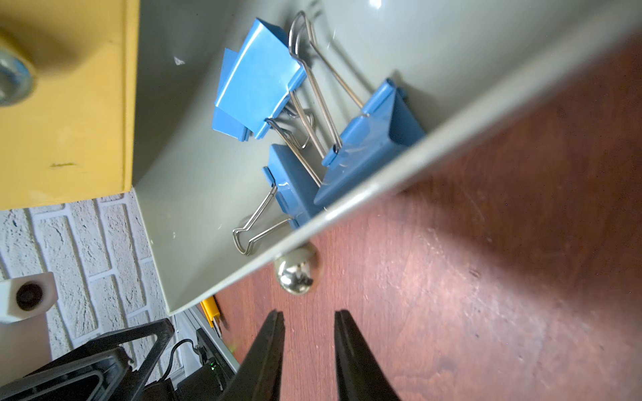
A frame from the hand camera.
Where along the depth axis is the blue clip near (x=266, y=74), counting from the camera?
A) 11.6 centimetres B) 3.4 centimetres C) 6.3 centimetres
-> A
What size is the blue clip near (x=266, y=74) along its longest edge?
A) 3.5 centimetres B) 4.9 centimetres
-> B
